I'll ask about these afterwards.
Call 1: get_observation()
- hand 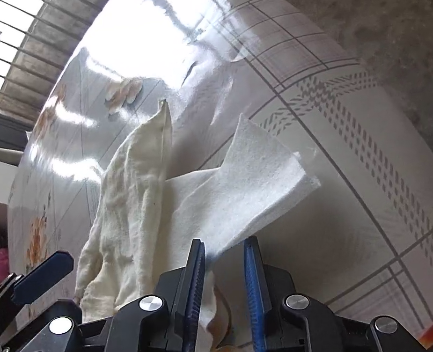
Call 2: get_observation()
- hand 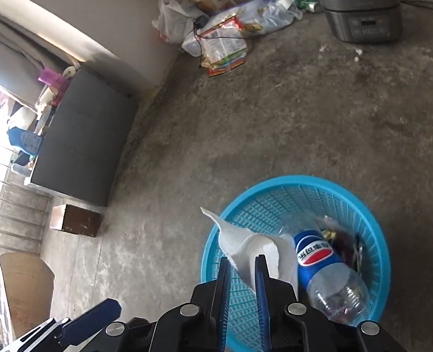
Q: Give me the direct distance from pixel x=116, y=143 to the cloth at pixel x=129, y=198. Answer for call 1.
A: 3 inches.
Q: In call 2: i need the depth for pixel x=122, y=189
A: 37 inches.
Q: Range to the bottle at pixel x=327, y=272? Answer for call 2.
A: 8 inches.
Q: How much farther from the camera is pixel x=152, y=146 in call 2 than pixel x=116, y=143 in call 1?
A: 27 inches.
